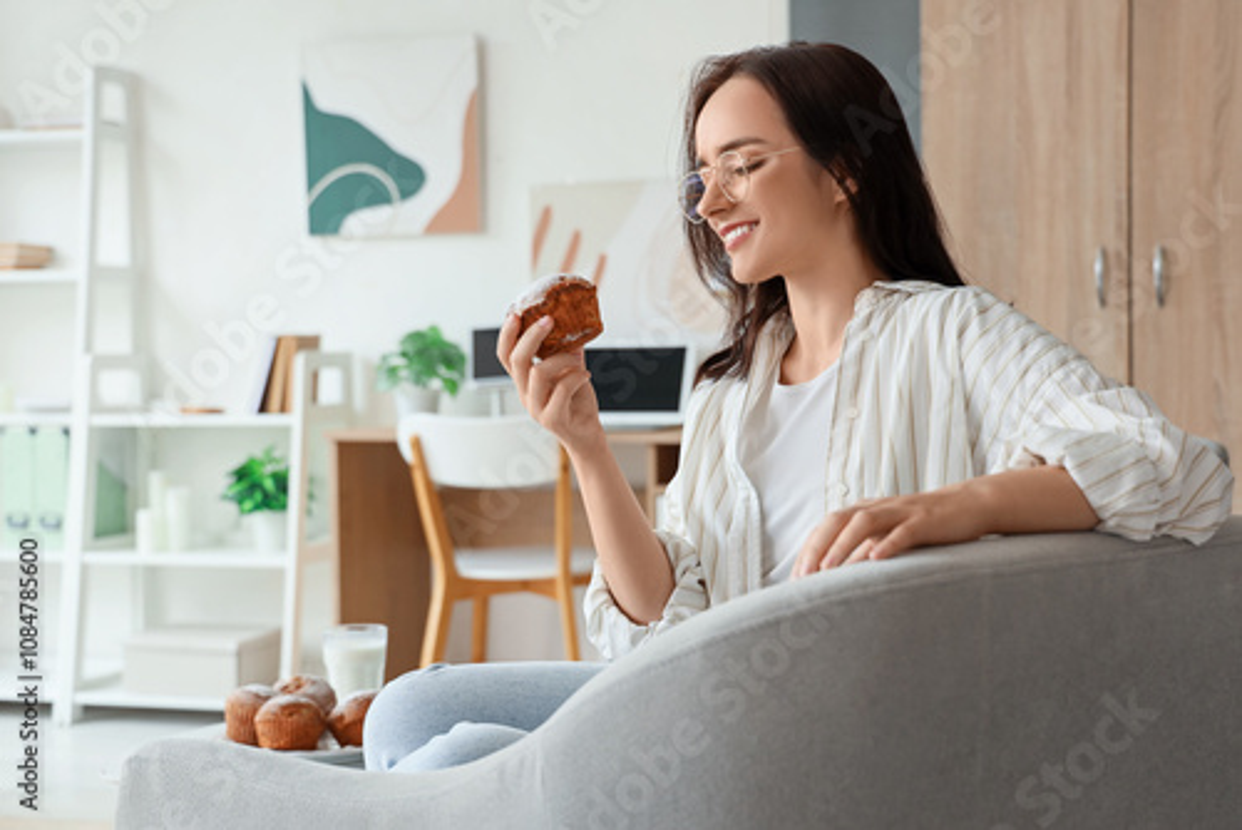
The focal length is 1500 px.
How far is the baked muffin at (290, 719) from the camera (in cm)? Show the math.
Opposite edges: (253, 722), (326, 722)
True span ≈ 9.7 cm
Span in pixels = 326 - 253 = 73 px
Depth = focal length * true span / span in pixels = 1500 * 9.7 / 73 = 199.3 cm
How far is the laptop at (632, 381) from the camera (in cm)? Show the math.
Opposite edges: (586, 366), (691, 367)
True span ≈ 26.8 cm
Span in pixels = sqrt((691 - 586)^2 + (367 - 366)^2) = 105 px
Depth = focal length * true span / span in pixels = 1500 * 26.8 / 105 = 382.9 cm
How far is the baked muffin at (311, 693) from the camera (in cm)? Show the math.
Opposite edges: (278, 682), (335, 705)
True span ≈ 8.6 cm
Span in pixels = sqrt((335 - 278)^2 + (705 - 682)^2) = 61 px
Depth = focal length * true span / span in pixels = 1500 * 8.6 / 61 = 211.5 cm
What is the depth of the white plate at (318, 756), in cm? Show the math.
Opposite edges: (192, 731), (362, 761)
True span ≈ 18.3 cm
Span in pixels = sqrt((362 - 192)^2 + (761 - 731)^2) = 173 px
Depth = focal length * true span / span in pixels = 1500 * 18.3 / 173 = 158.7 cm
